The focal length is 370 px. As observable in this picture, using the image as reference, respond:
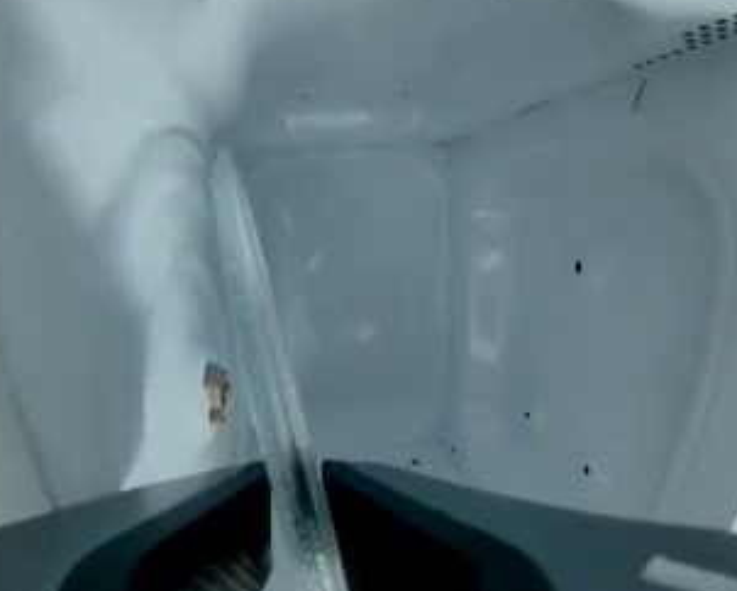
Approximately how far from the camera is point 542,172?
0.725ft

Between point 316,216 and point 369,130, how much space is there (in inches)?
3.11

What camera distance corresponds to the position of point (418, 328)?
0.331m

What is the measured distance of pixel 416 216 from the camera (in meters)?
0.303

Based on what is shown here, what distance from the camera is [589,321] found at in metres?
0.205

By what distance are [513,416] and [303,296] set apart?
7.53 inches

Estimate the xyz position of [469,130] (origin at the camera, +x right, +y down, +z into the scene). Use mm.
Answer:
(75, -118, 254)

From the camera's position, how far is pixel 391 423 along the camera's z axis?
0.335 metres

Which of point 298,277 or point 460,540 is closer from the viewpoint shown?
point 460,540

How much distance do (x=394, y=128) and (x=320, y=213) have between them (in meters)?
0.085

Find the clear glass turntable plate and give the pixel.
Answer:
[245, 308]

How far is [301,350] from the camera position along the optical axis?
1.010 feet

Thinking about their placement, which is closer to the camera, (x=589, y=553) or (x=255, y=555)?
(x=589, y=553)

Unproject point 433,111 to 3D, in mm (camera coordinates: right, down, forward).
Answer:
(41, -111, 211)

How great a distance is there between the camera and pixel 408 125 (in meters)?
0.233

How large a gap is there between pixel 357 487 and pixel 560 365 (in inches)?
7.62

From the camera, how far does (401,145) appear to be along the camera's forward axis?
0.268 m

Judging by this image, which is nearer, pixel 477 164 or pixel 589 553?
pixel 589 553
